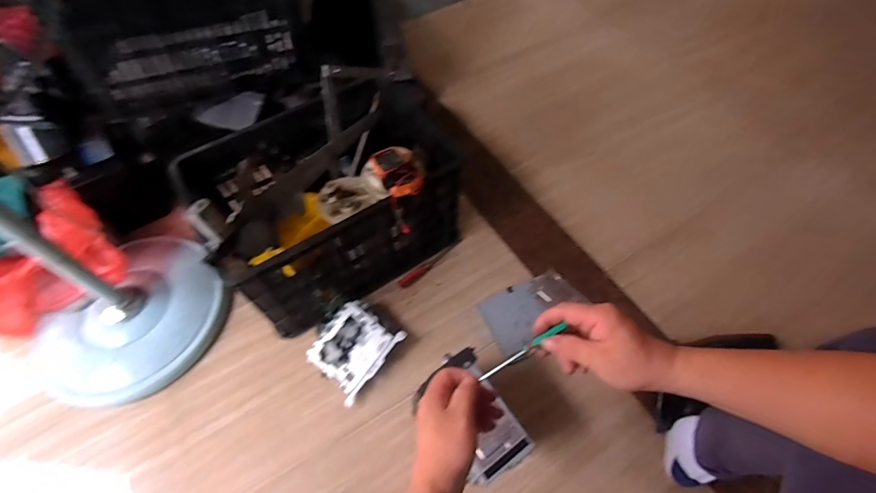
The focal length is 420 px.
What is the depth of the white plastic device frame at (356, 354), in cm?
85.2
